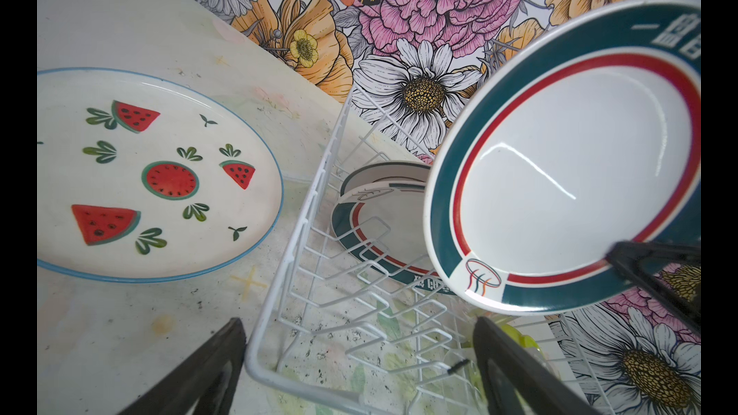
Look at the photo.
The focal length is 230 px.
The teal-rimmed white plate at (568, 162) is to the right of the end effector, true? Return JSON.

{"value": true}

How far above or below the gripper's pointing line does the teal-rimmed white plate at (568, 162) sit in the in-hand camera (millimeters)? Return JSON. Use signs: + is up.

{"up_mm": 43}

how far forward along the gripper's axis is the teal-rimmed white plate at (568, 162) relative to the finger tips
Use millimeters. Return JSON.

{"value_mm": 75}

